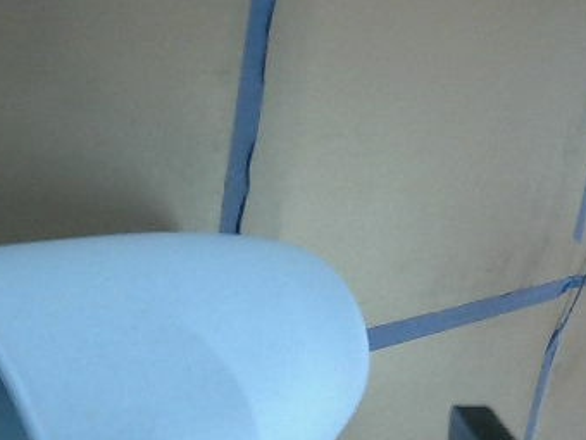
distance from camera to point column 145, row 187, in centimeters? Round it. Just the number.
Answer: 21
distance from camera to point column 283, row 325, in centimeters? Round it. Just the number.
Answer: 17
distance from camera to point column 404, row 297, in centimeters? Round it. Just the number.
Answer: 31
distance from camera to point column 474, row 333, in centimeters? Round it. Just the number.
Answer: 37
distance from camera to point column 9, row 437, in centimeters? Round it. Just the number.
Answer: 18
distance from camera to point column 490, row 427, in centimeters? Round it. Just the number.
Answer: 14
